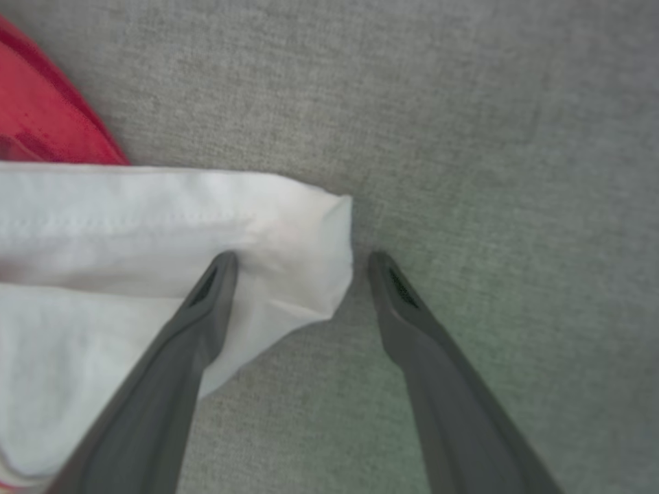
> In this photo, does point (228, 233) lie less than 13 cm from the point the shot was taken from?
Yes
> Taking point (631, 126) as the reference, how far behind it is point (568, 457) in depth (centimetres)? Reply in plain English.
Just about 2.1 cm.
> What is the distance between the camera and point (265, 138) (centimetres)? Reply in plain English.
That's 8.9 cm.
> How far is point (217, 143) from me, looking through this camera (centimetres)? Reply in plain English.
The depth is 8.9 cm.
